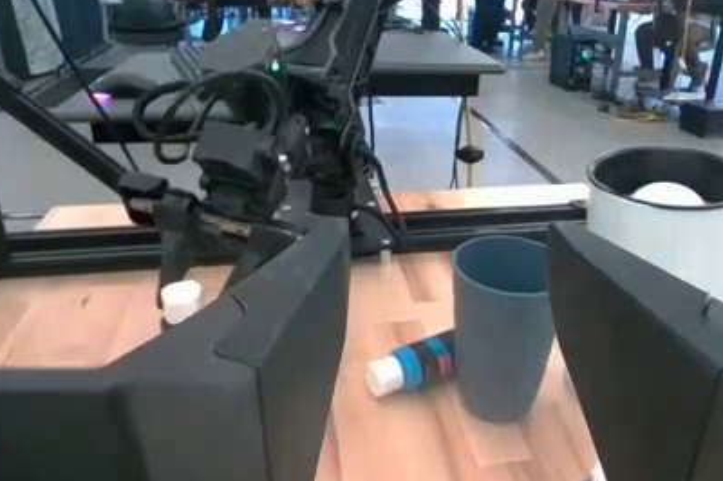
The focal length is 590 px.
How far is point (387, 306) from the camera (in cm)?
58.2
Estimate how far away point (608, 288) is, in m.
0.081
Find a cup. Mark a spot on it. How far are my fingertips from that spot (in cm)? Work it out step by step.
Where the fingertips would meet: pixel (458, 275), depth ≈ 10.9 cm
Cup: pixel (505, 328), depth ≈ 39.5 cm
Forward = object depth - fingertip depth = 39.5 - 10.9 = 28.6 cm
Right of the fingertips ≈ 5.9 cm
Down from the fingertips ≈ 8.5 cm
Total distance = √(forward² + right² + down²) = √(28.6² + 5.9² + 8.5²) = 30.4 cm
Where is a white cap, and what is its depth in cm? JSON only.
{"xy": [179, 292], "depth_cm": 41.8}
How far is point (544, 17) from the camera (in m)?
4.844
